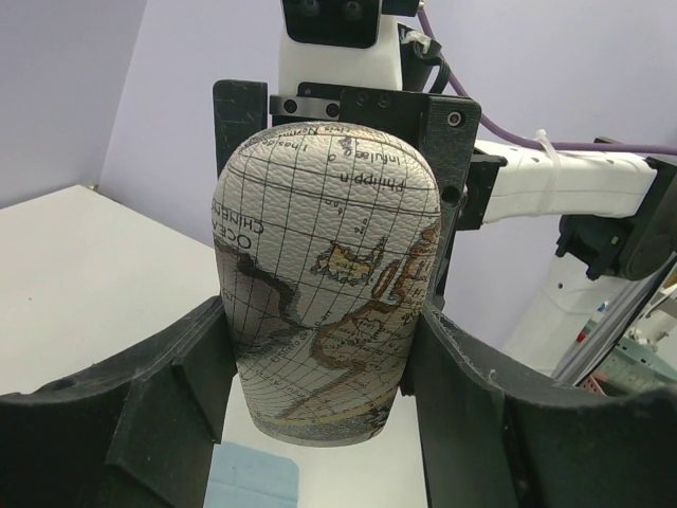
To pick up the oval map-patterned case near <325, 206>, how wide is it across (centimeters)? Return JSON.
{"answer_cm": 5.8}
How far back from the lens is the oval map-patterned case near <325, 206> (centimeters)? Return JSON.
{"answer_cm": 9.8}
